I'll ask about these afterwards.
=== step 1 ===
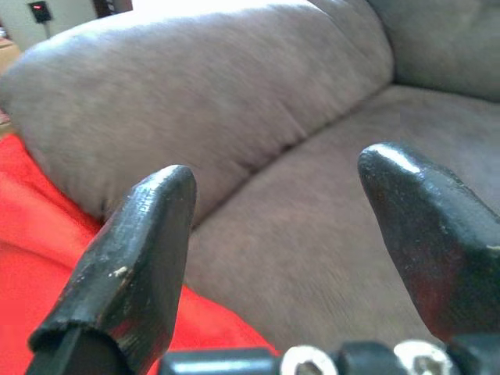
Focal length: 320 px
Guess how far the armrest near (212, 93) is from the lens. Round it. 33 centimetres
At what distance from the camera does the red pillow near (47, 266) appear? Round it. 25 centimetres
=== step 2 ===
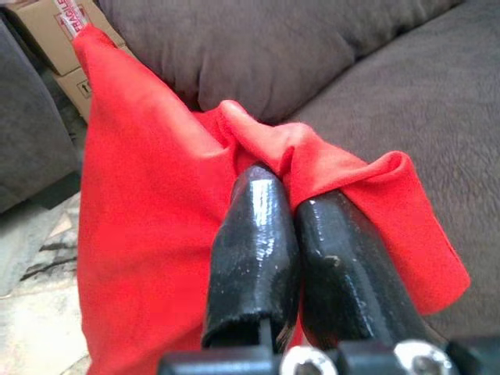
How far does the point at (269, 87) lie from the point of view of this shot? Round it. 26 centimetres
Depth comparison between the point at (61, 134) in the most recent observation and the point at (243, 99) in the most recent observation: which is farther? the point at (61, 134) in the most recent observation
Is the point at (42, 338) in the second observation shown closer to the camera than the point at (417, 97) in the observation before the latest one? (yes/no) no
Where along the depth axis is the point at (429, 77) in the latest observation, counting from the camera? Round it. 26 centimetres
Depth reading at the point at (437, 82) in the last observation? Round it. 25 centimetres
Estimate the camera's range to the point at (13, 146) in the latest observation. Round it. 74 centimetres
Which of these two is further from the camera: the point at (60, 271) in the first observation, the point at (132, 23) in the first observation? the point at (132, 23) in the first observation
